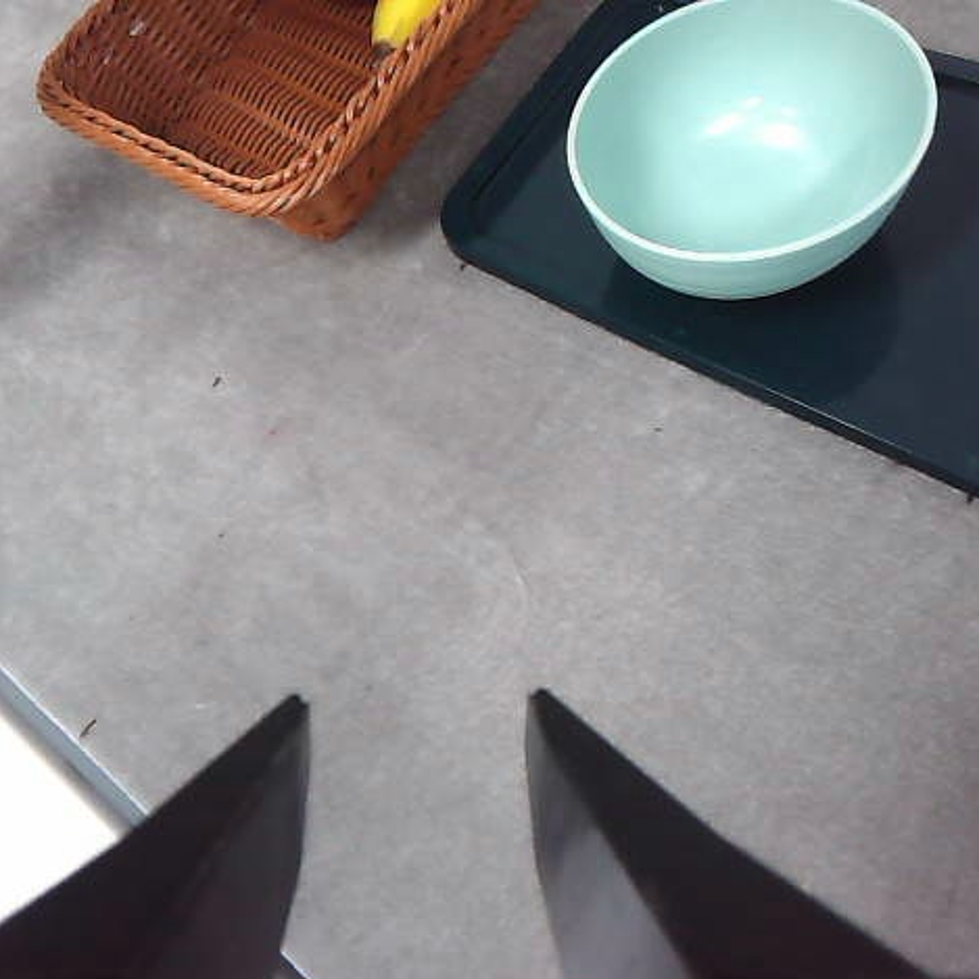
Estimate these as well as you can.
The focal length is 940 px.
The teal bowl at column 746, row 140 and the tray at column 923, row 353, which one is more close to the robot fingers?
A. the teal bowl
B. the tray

B

